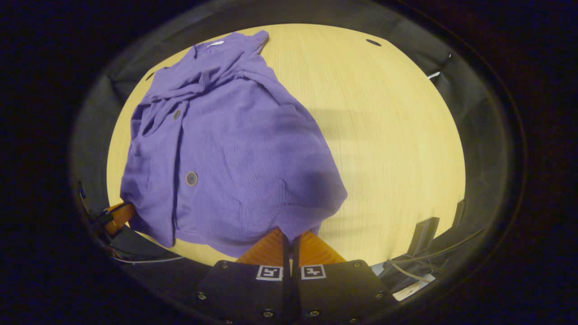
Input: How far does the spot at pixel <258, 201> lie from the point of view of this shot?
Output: Somewhere near 15.2 centimetres.
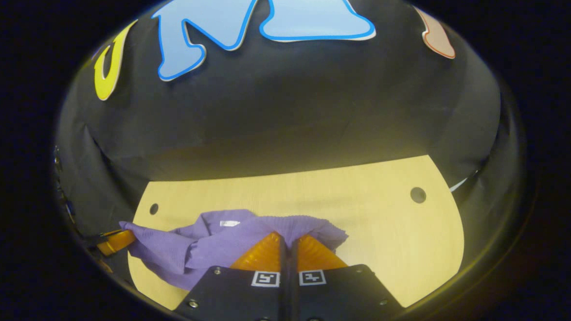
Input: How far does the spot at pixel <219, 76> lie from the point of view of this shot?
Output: Somewhere near 20.2 centimetres.
